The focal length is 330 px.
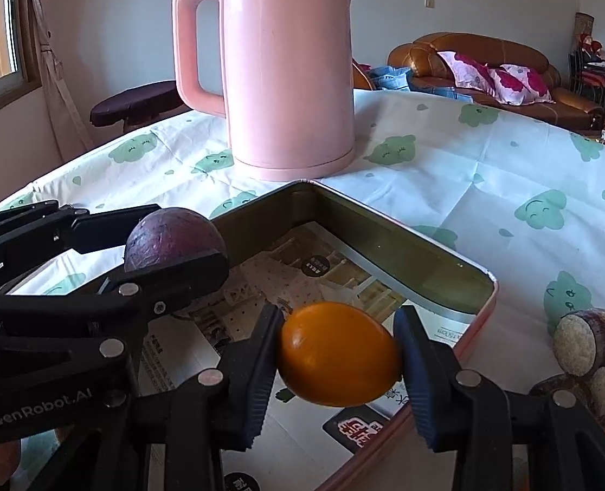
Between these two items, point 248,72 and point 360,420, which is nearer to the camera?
point 360,420

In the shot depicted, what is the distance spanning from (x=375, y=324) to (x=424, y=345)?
17 millimetres

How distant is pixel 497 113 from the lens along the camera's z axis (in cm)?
31.0

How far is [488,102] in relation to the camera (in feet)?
5.637

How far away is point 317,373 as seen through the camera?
0.092 meters

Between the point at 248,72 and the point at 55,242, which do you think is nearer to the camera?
the point at 55,242

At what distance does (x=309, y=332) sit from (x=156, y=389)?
4.43 inches

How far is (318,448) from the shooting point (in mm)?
129

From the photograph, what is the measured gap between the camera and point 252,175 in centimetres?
33.3

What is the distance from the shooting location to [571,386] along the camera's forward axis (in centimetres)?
11.0

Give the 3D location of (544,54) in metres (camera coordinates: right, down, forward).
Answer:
(2.665, -2.139, 2.535)

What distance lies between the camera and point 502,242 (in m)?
0.230

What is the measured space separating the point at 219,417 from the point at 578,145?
389mm

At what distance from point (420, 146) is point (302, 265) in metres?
0.211

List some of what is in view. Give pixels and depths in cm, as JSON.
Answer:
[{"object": "tin", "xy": [387, 235], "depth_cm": 19.2}, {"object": "orange fruit", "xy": [338, 362], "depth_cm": 9.1}, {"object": "purple fruit", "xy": [173, 237], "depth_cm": 13.3}]

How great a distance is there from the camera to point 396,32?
7.195 feet

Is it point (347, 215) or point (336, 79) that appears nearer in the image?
point (347, 215)

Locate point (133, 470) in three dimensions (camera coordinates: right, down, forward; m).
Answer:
(-0.039, 0.050, 0.054)
